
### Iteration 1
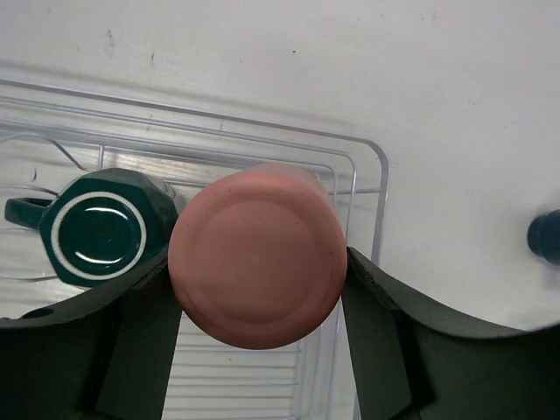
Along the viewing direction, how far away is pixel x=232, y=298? 11.1 centimeters
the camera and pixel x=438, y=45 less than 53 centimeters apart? yes

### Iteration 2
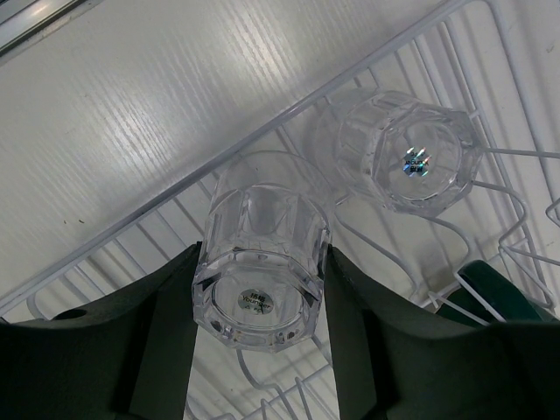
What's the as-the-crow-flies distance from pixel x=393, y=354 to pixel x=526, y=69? 25.6 centimeters
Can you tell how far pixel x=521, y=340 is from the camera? 3.4 centimeters
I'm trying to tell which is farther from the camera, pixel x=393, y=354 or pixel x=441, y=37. pixel x=441, y=37

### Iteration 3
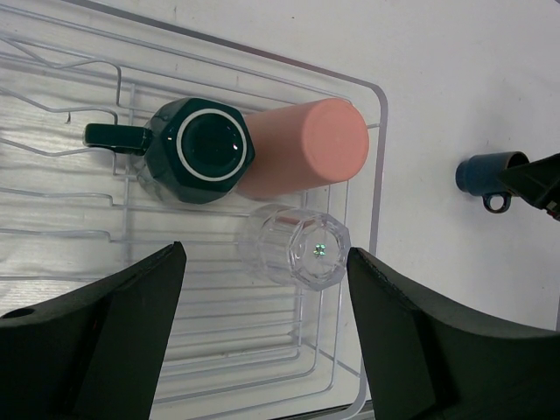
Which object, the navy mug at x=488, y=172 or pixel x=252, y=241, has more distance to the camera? the navy mug at x=488, y=172
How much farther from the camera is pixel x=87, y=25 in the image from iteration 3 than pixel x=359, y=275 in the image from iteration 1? 18.7 centimeters
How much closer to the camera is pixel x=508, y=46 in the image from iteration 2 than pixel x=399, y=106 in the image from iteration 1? 13.7 centimeters

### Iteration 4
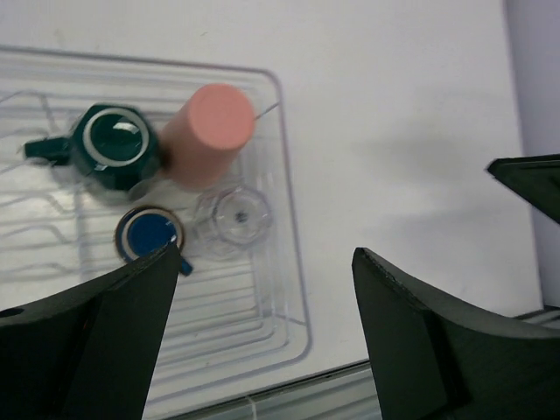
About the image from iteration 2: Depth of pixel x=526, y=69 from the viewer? 23.0 centimeters
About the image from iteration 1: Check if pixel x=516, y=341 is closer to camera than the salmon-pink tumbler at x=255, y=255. yes
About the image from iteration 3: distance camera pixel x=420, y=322 7.5 centimeters
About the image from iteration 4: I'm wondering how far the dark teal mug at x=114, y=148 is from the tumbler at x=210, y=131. 7.8 centimeters
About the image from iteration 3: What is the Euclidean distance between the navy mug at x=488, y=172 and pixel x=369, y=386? 46.3 centimeters
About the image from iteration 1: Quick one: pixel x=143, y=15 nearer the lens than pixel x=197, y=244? no
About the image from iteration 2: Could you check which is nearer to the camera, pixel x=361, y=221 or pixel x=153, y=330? pixel x=153, y=330
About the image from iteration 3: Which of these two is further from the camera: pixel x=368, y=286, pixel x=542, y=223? pixel x=542, y=223
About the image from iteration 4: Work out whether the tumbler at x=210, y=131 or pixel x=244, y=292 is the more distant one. pixel x=244, y=292
